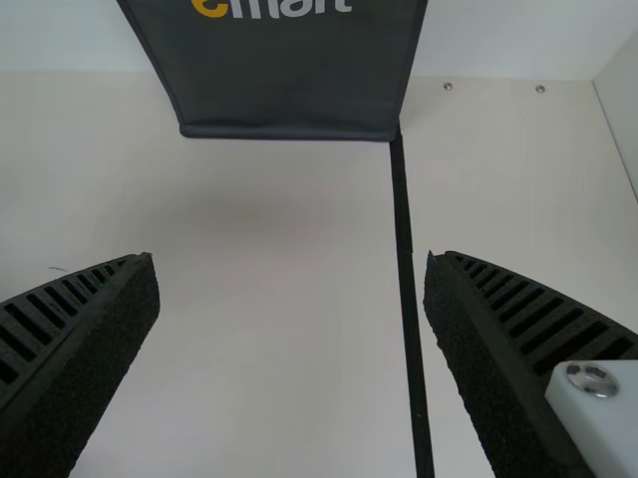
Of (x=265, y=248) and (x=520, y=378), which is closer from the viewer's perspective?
(x=520, y=378)

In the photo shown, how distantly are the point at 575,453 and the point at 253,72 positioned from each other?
46.5cm

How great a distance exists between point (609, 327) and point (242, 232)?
0.43m

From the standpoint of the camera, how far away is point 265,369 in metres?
0.41

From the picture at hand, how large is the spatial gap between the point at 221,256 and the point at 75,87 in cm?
36.5

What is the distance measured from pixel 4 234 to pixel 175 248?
0.21 metres

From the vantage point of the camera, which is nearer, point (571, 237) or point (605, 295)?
point (605, 295)

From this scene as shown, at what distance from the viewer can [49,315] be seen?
83mm

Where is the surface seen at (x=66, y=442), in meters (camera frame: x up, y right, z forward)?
(-0.038, -0.047, 0.072)

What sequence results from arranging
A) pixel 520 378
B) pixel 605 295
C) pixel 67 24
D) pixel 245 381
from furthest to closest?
pixel 67 24, pixel 605 295, pixel 245 381, pixel 520 378

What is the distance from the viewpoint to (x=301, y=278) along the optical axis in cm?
45.5

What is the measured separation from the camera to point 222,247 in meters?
0.47

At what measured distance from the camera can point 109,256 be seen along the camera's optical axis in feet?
1.53

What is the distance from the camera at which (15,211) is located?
48.7 centimetres

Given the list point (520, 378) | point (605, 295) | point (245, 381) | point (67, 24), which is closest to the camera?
point (520, 378)

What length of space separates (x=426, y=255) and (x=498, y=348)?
40.4cm

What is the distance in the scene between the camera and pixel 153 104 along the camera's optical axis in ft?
1.85

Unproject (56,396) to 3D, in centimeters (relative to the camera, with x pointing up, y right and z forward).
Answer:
(-2.8, -4.7, 6.9)

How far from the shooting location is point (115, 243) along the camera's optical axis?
47.0 centimetres

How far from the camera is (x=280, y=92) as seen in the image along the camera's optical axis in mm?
474

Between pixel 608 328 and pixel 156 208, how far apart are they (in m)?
0.49

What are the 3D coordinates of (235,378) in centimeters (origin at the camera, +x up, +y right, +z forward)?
(-14.7, -8.8, 40.7)

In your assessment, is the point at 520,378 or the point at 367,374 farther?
the point at 367,374
